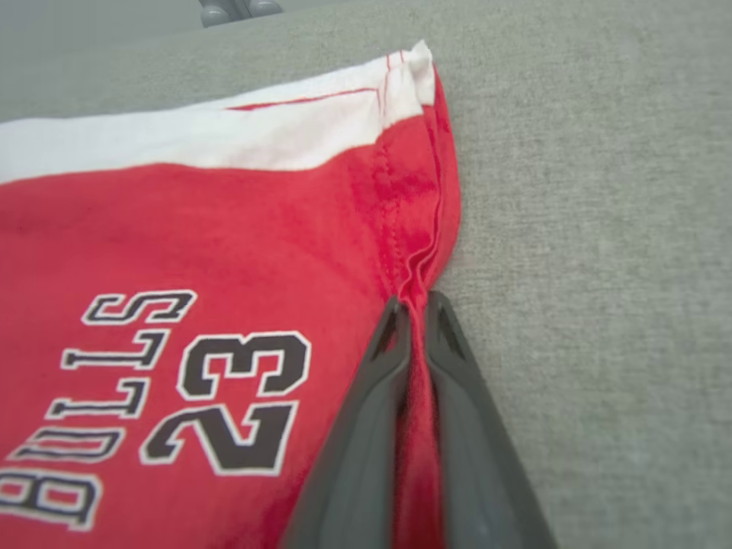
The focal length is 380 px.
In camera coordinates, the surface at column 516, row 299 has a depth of 9.4 cm.
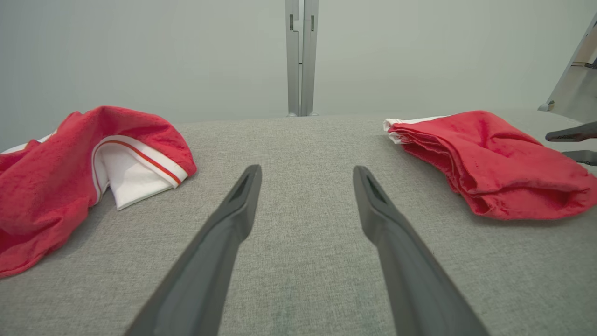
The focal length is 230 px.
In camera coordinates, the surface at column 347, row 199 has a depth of 21.5 cm.
